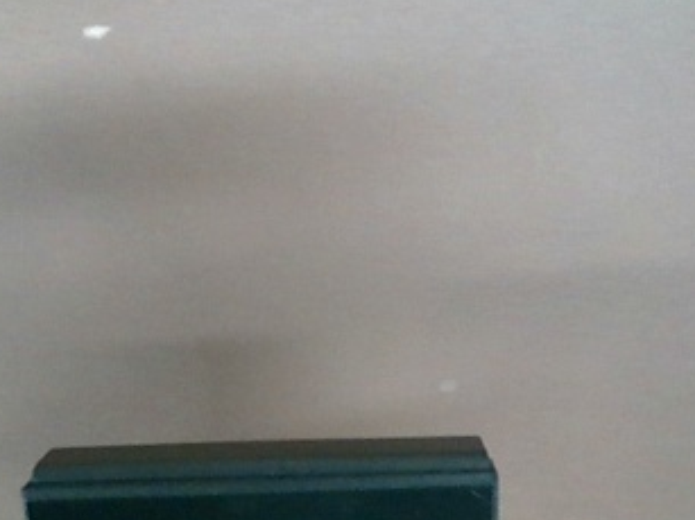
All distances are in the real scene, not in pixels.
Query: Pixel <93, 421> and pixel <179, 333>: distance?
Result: Close to 3.9 cm.
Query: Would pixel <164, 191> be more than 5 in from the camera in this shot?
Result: yes
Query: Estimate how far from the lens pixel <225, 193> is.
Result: The camera is 23.8 cm from pixel <225, 193>.
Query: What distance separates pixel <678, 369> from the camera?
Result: About 25.4 cm from the camera.
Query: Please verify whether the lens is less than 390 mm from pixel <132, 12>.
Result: yes
